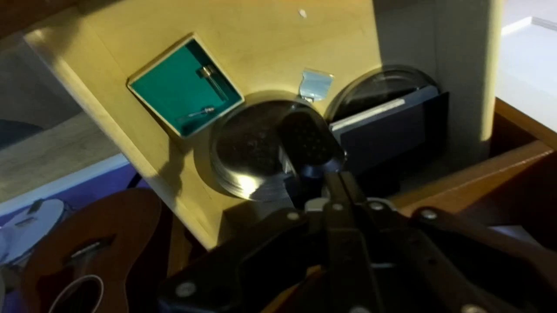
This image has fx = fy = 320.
closer to viewer the point at <330, 218> vs the silver bowl at <237, 176> ... The point at <330, 218>
the dark flat case at <383, 131> range from camera ... 0.323 metres
spatial distance the silver bowl at <237, 176> to the open pale wood drawer at <261, 26> ... 0.161 metres
est. distance the dark flat case at <383, 131> to the green-lined box at <169, 93> ... 0.210 metres
the open pale wood drawer at <261, 26> z distance from camera ... 0.276 metres
the point at <244, 67>/the point at <61, 266> closer to camera ... The point at <244, 67>
the point at <95, 273> range from camera ... 0.669 metres
the green-lined box at <169, 93> depth ... 0.289 metres
